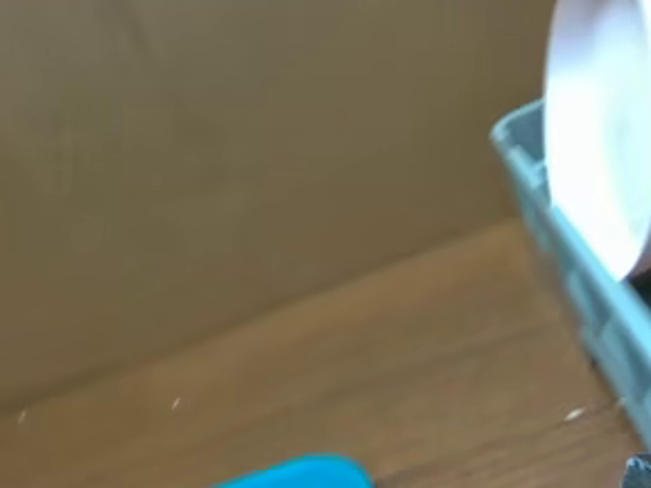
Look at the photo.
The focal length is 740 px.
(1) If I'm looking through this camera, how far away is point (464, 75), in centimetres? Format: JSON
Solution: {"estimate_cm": 58.0}
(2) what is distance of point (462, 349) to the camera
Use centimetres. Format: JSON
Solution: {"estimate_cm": 49.7}
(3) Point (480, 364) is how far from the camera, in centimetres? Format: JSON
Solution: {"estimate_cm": 47.5}
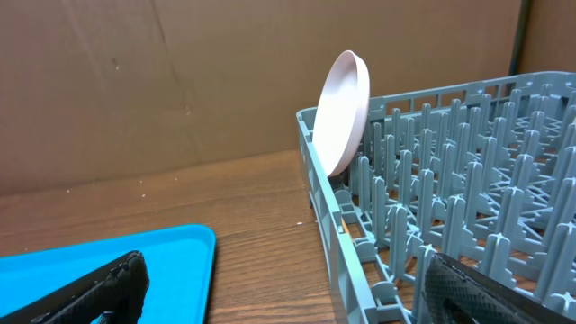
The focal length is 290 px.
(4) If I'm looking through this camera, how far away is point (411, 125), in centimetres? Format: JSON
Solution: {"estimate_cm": 45.9}
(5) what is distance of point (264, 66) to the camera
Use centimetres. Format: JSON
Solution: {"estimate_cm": 55.7}
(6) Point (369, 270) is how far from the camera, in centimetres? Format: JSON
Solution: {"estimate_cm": 31.2}
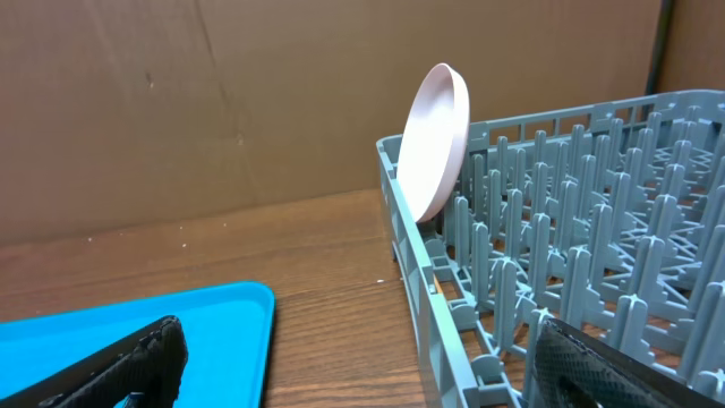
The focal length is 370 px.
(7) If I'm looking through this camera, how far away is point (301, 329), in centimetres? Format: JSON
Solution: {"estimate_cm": 35.8}
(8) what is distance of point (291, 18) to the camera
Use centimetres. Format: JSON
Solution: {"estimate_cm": 51.5}
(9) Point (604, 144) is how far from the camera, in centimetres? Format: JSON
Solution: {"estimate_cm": 48.7}
